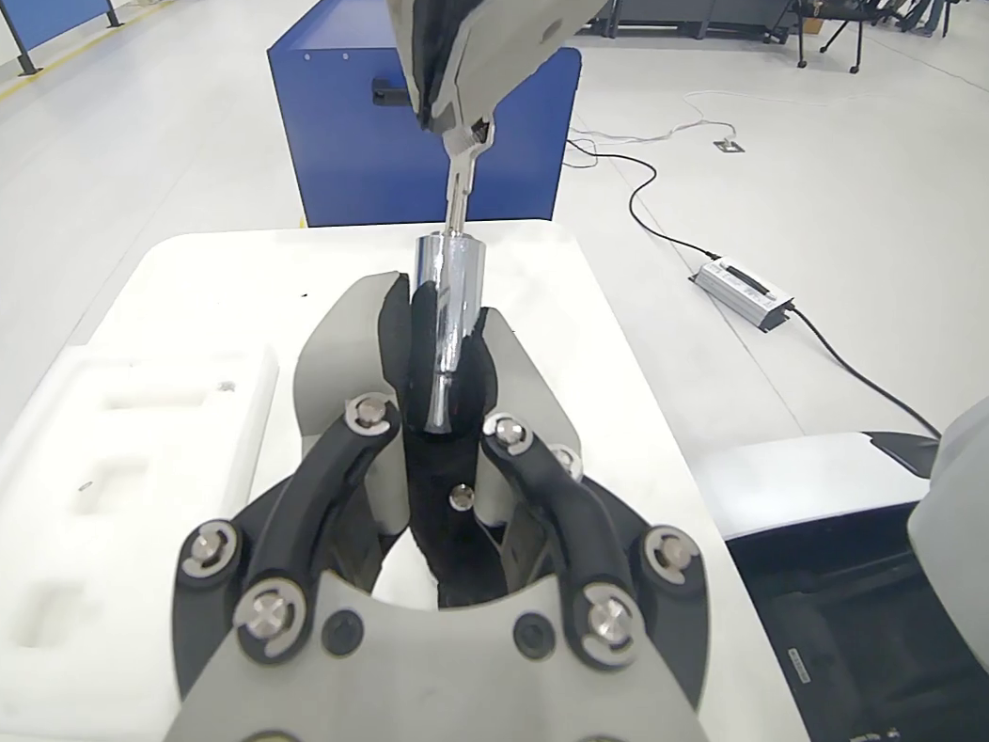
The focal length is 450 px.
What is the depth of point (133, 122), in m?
2.461
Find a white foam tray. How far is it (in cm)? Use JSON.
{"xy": [39, 624], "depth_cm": 26.7}
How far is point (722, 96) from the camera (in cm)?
276.7
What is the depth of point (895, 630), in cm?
52.9
